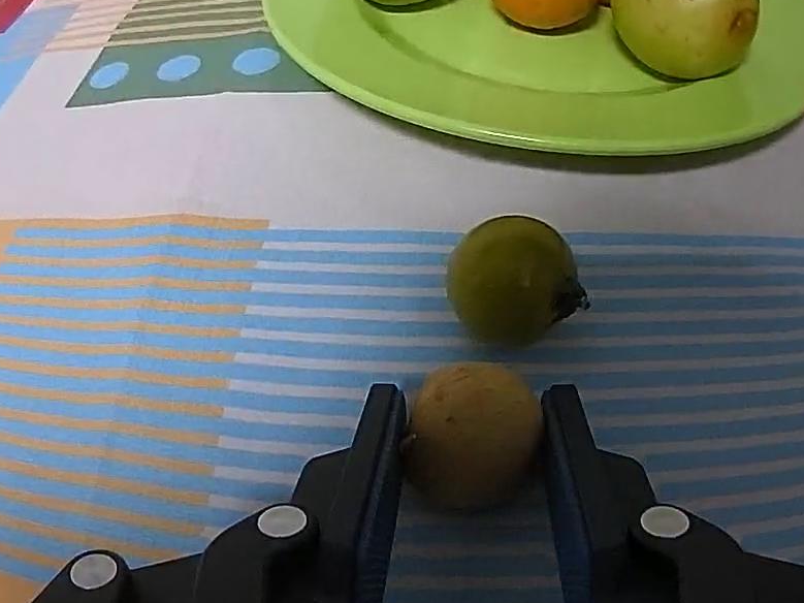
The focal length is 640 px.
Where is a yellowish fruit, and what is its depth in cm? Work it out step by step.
Location: (476, 418)
Opposite edges: (410, 422), (536, 452)
Size in pixels = sqrt((536 - 410)^2 + (452 - 422)^2) = 130 px
Physical size ≈ 2.3 cm
Depth = focal length * physical size / size in pixels = 640 * 2.3 / 130 = 11.3 cm
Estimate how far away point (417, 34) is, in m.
0.212
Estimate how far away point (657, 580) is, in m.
0.070
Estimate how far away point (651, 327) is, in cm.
14.5
